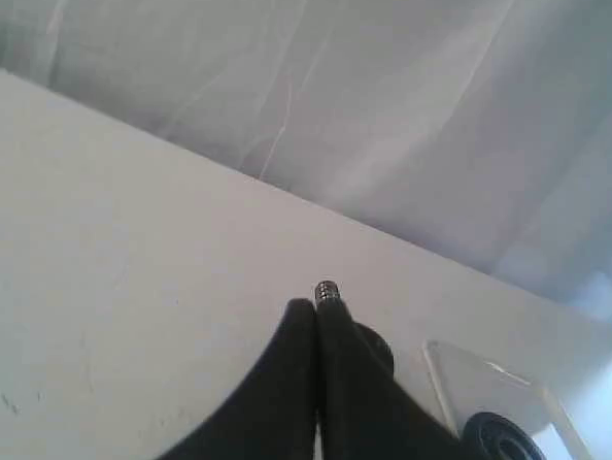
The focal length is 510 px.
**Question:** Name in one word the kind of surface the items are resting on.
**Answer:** table

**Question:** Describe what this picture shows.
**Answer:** A dark gripper reaches over a pale flat surface, near a dark rounded object and a clear-looking container with a black round item in it, with a greyish sheet behind.

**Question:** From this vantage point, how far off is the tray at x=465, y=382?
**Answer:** It's roughly 55.1 centimeters from the lens.

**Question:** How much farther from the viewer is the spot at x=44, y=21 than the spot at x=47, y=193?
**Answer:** 15.3 centimeters, approximately.

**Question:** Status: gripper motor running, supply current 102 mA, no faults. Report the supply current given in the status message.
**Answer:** 102 mA

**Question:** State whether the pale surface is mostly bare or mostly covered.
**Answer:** mostly bare

